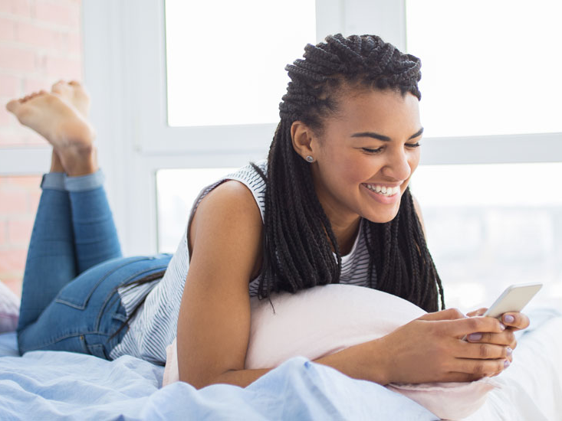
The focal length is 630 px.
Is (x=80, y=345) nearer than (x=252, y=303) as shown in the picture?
No

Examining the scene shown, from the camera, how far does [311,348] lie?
39.2 inches

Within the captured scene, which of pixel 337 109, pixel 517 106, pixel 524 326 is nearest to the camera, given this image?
pixel 524 326

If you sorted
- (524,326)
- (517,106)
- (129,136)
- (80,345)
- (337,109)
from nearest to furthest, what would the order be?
(524,326) < (337,109) < (80,345) < (517,106) < (129,136)

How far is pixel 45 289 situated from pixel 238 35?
45.9 inches

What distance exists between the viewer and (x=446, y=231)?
2197mm

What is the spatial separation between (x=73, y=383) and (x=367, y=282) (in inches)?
24.3

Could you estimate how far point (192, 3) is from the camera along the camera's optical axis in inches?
93.6

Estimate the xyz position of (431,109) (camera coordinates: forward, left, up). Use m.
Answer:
(2.10, -0.51, 0.34)

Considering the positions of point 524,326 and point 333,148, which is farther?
point 333,148

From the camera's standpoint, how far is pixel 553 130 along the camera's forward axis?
199 cm

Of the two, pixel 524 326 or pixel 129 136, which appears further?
pixel 129 136

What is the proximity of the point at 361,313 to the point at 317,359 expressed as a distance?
0.11 meters

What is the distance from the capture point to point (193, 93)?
2399 millimetres

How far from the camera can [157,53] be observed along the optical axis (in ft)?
7.85

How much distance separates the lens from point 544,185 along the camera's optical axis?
2.04m

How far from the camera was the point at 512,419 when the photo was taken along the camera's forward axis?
103 centimetres

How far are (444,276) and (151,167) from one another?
116 centimetres

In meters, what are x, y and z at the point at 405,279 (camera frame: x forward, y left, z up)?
(1.30, -0.26, -0.14)

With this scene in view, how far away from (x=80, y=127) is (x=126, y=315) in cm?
65

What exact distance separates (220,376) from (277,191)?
1.18 ft

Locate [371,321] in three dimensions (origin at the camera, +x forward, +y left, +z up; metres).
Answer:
(1.02, -0.15, -0.18)

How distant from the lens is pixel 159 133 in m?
2.40
